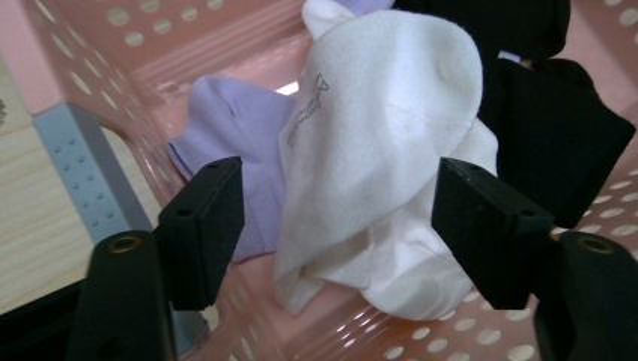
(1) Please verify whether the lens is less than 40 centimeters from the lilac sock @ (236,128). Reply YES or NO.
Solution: YES.
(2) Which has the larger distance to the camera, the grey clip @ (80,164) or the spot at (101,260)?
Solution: The grey clip @ (80,164).
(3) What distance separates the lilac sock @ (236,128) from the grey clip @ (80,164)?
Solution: 8.8 centimeters.
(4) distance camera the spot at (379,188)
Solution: 12.6 centimeters.
